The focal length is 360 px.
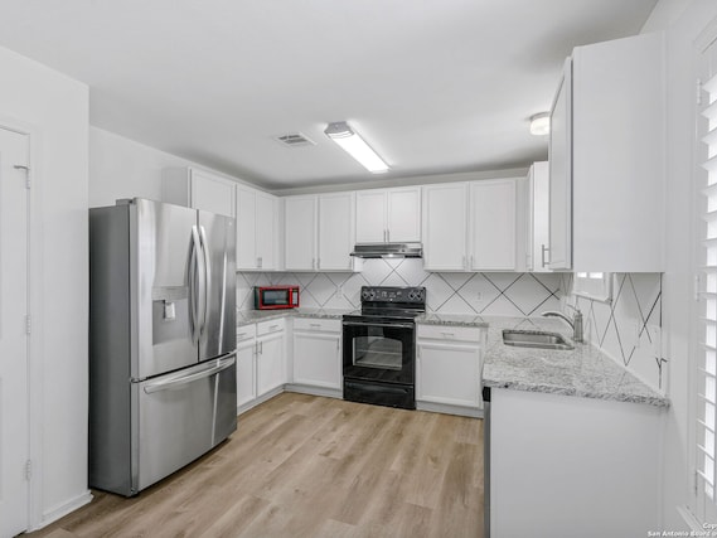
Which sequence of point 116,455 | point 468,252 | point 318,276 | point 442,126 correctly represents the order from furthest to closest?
point 318,276
point 468,252
point 442,126
point 116,455

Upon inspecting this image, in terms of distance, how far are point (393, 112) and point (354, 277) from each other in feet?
7.26

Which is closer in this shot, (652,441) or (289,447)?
(652,441)

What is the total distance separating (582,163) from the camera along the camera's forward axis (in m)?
1.37

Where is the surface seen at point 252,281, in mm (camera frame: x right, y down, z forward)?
(-1235, 146, 4204)

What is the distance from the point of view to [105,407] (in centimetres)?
211

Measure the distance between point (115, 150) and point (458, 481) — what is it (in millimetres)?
3353

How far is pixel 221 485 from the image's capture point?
221cm

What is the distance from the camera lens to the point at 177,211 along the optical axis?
2.26 metres

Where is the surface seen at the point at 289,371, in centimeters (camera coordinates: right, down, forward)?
(-74, 109, 387)

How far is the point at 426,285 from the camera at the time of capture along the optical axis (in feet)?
13.0

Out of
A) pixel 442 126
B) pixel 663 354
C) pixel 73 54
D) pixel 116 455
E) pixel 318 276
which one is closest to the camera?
pixel 663 354

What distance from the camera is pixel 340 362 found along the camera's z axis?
12.1 ft

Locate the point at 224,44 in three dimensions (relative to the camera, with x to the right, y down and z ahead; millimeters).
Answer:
(-607, -1019, 1636)

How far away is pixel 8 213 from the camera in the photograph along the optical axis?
1695 mm

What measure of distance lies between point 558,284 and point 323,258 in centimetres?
241

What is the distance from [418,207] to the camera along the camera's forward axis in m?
3.71

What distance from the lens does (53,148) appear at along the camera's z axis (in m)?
1.88

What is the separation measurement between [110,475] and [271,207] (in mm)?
2794

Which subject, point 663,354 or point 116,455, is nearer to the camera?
point 663,354

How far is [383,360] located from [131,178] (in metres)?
2.71

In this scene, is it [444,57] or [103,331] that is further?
[103,331]

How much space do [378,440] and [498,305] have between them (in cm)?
183
